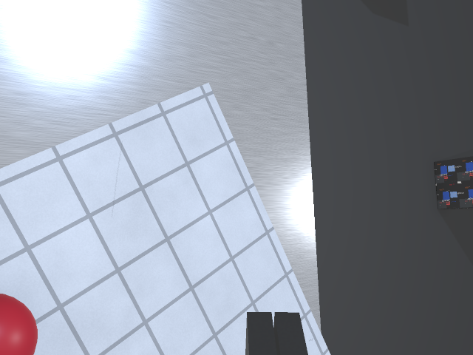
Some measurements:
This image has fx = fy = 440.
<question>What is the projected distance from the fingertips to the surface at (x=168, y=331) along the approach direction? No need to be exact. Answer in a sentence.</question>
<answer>Only counting the approach direction, the surface at (x=168, y=331) is forward of the fingertip plane by 10cm.</answer>
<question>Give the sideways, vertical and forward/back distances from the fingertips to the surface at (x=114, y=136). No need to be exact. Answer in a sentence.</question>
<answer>From the current fingertip position, the surface at (x=114, y=136) is reached by moving 8cm to the left, 2cm up and 14cm forward.</answer>
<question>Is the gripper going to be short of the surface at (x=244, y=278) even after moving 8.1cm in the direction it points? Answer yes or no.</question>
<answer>yes</answer>
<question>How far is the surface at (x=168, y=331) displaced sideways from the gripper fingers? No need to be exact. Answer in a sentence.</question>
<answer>The left/right displacement of the surface at (x=168, y=331) relative to the tool tip is 5cm to the left.</answer>
